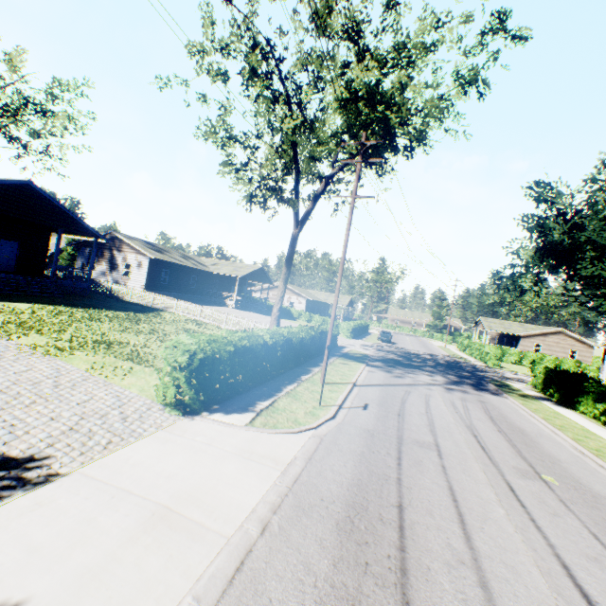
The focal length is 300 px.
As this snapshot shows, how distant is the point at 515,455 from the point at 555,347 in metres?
54.0

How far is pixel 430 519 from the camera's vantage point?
5.84 m

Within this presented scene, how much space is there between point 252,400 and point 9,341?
28.6 feet

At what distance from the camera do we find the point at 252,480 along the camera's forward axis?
6.06m

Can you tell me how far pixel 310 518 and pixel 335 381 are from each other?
395 inches

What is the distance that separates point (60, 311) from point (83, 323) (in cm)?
188

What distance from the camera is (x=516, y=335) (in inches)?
2126

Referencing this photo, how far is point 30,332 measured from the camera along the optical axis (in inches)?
470

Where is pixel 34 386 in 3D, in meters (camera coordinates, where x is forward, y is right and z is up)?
(8.02, -7.11, -2.22)

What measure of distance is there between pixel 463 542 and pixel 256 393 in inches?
296

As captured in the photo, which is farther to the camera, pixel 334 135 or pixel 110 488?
pixel 334 135

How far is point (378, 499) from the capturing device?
619cm

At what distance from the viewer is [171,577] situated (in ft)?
12.5

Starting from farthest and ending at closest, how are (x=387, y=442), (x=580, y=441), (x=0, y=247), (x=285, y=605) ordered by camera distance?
(x=0, y=247) → (x=580, y=441) → (x=387, y=442) → (x=285, y=605)

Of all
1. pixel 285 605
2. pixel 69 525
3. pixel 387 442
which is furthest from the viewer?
pixel 387 442

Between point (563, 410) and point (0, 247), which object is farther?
point (0, 247)

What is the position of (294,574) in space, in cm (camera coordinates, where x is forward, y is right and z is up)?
(416, -12, -372)

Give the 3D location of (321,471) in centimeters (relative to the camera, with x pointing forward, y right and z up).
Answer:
(688, 42, -381)

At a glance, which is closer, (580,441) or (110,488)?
(110,488)

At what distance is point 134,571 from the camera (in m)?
3.78

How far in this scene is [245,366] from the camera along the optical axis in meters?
11.0

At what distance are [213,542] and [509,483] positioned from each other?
757 centimetres

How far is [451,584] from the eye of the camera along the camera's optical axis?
14.6 ft
